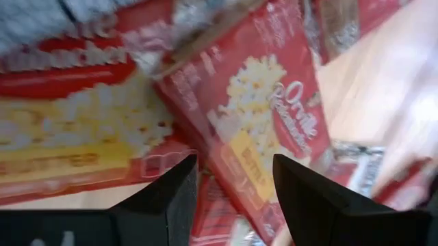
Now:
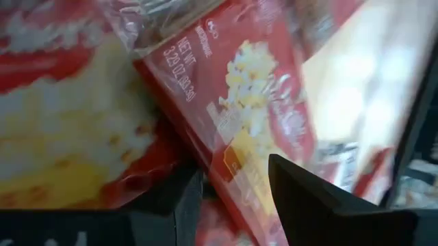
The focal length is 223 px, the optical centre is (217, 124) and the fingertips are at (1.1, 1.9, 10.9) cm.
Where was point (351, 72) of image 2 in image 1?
[387, 72]
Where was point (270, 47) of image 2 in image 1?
[279, 59]
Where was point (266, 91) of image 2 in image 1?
[271, 97]
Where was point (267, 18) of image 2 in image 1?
[278, 35]
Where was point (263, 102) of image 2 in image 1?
[266, 107]
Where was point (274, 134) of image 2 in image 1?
[277, 134]
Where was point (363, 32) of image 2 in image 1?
[408, 31]
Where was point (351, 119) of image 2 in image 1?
[381, 123]
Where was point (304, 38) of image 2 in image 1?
[325, 43]
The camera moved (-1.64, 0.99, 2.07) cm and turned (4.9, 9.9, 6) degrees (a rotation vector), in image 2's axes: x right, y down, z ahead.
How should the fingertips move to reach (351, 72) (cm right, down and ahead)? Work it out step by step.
Same point in image 1: (387, 72)
Lens distortion: small
Corrected for the turn = (387, 72) rotated by (-4.9, -9.9, -6) degrees = (326, 83)
Parallax in x = 326 - 351 = -25 px
Pixels from centre = 326 - 217 = 109 px
Depth = (focal length * move right - pixels from centre * move ahead) / parallax = (223 * (-1.64) - 109 * 2.07) / (-25) = (-365.72 - 225.63) / (-25) = -591.35 / (-25) = 23.7 cm
Right of the camera: about 14.4 cm
Down from the camera: about -5.6 cm
From the fingertips = (right, down, depth) - fingertips = (14.4, -5.6, 23.7) - (1.1, 1.9, 10.9) = (13.3, -7.5, 12.8) cm
Between the fingers? no
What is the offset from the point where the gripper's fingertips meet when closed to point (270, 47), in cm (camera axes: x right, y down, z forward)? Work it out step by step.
Same point in image 1: (279, 59)
Lens distortion: small
Corrected for the turn = (279, 59) rotated by (-4.9, -9.9, -6) degrees = (232, 77)
Parallax in x = 232 - 270 = -38 px
Pixels from centre = 232 - 217 = 15 px
Depth = (focal length * move right - pixels from centre * move ahead) / parallax = (223 * (-1.64) - 15 * 2.07) / (-38) = (-365.72 - 31.05) / (-38) = -396.77 / (-38) = 10.4 cm
Right of the camera = (x - centre x) * depth / focal length = (270 - 217) * 10.4 / 223 = 2.5 cm
Down from the camera = (y - centre y) * depth / focal length = (47 - 124) * 10.4 / 223 = -3.6 cm
From the fingertips = (right, down, depth) - fingertips = (2.5, -3.6, 10.4) - (1.1, 1.9, 10.9) = (1.4, -5.5, -0.5) cm
Between the fingers? no
